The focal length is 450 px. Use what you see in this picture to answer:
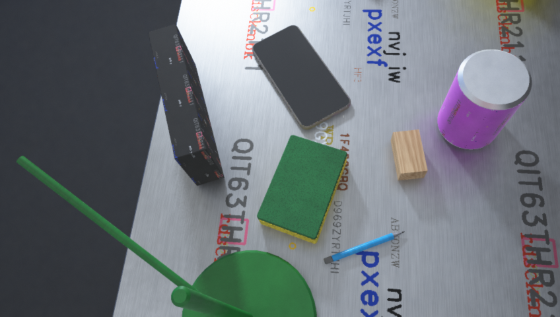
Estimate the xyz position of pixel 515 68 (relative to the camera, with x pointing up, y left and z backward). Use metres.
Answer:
(0.094, -0.247, -0.475)

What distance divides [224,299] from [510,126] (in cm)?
40.8

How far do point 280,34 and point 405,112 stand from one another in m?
0.21

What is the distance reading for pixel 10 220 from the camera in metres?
1.50

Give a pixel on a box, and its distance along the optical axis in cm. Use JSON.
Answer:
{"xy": [185, 106], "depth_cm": 52.1}

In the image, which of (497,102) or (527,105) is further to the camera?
(527,105)

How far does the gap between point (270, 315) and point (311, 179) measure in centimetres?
15.9

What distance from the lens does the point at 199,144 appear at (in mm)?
501

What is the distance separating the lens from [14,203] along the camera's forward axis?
1.53 meters

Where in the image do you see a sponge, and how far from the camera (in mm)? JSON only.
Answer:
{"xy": [302, 188], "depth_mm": 534}

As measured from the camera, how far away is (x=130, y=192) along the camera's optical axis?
149.8cm

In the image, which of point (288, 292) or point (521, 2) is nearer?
point (288, 292)

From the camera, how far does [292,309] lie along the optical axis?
499 mm

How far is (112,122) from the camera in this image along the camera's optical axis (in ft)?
5.28

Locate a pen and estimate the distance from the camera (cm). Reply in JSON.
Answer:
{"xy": [361, 247], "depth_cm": 52.3}

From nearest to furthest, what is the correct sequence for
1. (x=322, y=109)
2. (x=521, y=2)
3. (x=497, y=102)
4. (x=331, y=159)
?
(x=497, y=102) → (x=331, y=159) → (x=322, y=109) → (x=521, y=2)

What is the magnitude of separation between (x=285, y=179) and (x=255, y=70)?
183 millimetres

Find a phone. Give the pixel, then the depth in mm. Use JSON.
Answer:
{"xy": [300, 77], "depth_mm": 617}

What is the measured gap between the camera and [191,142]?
50.3 centimetres

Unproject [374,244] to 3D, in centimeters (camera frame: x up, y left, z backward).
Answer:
(-9.9, -10.8, -52.3)

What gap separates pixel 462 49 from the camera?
61.8 cm
